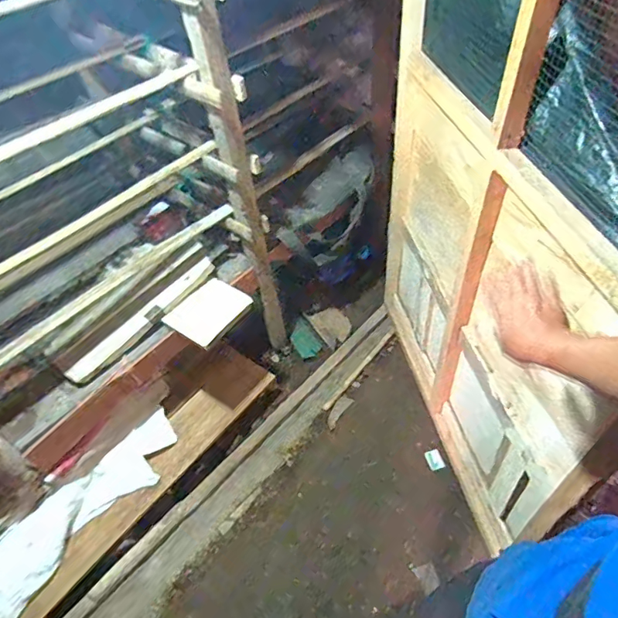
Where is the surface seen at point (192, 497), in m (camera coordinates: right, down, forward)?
(-0.357, 0.585, 1.488)

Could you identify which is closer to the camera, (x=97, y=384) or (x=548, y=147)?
(x=548, y=147)

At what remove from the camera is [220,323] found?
4.465ft

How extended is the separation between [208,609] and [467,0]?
5.259 ft

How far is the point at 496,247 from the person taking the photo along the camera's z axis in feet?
3.220

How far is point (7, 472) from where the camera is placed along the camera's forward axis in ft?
3.789

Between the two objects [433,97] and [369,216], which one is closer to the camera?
[433,97]

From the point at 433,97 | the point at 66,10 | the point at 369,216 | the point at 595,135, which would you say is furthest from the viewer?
the point at 369,216

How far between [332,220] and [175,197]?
0.527 m

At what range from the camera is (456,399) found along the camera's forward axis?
1.383m

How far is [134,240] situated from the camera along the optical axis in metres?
1.630

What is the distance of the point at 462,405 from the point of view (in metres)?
1.347

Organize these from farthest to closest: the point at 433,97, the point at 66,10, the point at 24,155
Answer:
the point at 24,155
the point at 66,10
the point at 433,97

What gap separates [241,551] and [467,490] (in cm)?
69.2

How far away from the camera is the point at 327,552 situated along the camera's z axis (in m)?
1.377

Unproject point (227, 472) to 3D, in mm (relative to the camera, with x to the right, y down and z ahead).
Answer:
(-266, 542, 1579)

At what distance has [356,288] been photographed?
1.873m

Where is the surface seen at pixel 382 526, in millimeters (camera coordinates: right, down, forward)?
(226, 665, 1416)

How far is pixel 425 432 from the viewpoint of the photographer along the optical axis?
157.3 cm

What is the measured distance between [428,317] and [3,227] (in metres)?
1.341

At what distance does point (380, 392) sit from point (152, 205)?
1.003 meters

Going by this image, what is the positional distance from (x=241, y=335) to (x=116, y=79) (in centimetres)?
89.2

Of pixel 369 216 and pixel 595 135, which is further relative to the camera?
pixel 369 216
